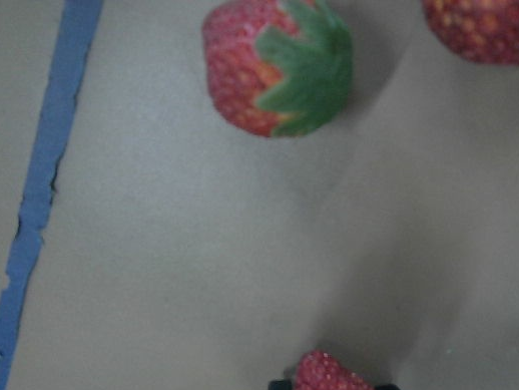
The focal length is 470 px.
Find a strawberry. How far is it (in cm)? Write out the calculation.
Pixel: (278, 55)
Endpoints: (206, 68), (352, 68)
Span in pixels = 352 − 206 = 146 px
True span ≈ 3.0 cm
Depth = focal length × true span ÷ span in pixels = 470 × 3.0 ÷ 146 = 9.7 cm
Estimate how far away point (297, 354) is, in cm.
15.0
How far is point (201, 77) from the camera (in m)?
0.121
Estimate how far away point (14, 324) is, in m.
0.166
